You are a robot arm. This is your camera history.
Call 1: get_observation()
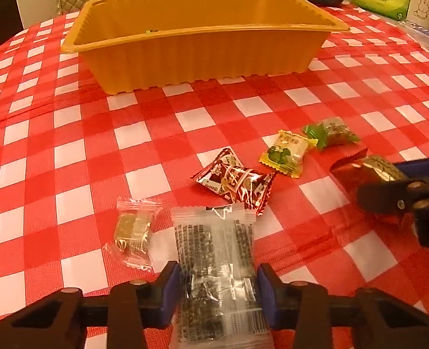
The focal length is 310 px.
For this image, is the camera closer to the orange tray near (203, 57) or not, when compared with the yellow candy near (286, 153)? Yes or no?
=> No
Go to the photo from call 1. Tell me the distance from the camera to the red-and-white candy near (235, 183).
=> ~7.8 in
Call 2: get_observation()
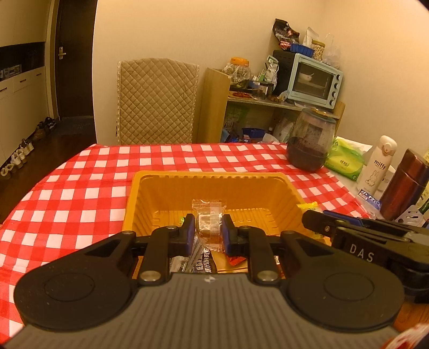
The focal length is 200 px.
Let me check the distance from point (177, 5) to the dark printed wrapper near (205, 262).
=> ~51.4 in
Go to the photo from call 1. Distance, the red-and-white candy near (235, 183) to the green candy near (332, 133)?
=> ~3.8 in
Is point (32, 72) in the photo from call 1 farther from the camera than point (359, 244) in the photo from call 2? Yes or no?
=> Yes
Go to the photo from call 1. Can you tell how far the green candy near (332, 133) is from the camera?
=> ~9.3 in
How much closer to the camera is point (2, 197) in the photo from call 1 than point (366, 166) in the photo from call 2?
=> 9.7 in
